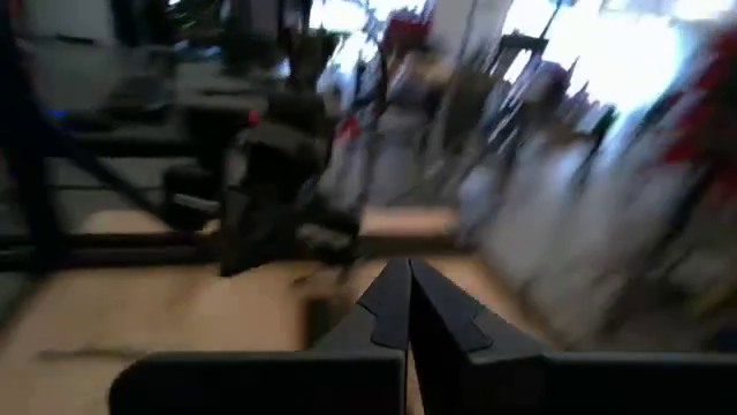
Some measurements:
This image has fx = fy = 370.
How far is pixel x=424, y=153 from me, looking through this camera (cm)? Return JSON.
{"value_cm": 268.0}
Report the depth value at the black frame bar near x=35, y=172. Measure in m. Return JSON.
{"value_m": 0.478}
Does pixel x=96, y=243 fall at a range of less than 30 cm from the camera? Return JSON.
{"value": false}
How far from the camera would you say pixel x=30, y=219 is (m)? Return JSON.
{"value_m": 0.500}
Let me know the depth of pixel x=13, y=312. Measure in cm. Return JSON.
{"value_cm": 46.4}
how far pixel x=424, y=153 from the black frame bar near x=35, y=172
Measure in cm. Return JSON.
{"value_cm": 237.6}
